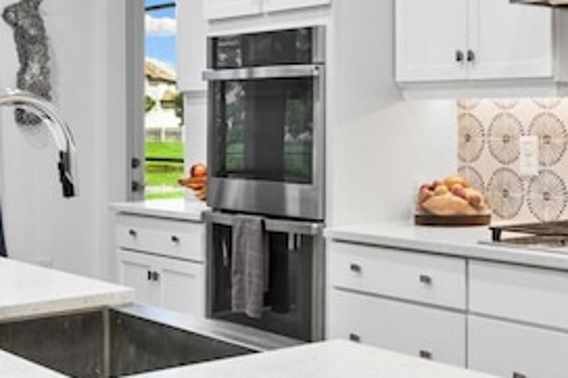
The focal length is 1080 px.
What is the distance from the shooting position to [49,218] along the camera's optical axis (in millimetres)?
6031

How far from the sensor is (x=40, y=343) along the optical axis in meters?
2.26

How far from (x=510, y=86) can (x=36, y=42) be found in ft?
10.7

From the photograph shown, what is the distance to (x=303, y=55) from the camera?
386 centimetres

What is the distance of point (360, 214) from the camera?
150 inches

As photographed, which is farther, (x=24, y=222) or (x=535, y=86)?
(x=24, y=222)

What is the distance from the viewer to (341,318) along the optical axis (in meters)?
3.73

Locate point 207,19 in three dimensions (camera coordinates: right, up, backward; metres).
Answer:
(-0.31, 0.69, -4.41)

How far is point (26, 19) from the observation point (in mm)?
5899

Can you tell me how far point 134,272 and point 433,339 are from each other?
1955 mm

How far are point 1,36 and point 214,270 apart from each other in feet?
7.19

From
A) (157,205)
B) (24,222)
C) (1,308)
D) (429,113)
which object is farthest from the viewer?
(24,222)

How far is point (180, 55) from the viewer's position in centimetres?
518

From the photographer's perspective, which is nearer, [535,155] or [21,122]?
[535,155]

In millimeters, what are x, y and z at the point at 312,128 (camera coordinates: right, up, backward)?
(101, 214, -3819)

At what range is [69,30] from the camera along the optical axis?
6.08 meters

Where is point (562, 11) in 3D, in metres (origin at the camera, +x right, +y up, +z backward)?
(0.87, 0.55, -3.26)

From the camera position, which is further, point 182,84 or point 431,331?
point 182,84

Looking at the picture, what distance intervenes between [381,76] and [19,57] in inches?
107

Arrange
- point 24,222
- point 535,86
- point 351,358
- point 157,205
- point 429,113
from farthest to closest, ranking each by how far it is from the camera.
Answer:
point 24,222 → point 157,205 → point 429,113 → point 535,86 → point 351,358

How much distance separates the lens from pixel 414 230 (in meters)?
3.62

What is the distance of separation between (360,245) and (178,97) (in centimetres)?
298

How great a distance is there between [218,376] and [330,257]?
2.29 m
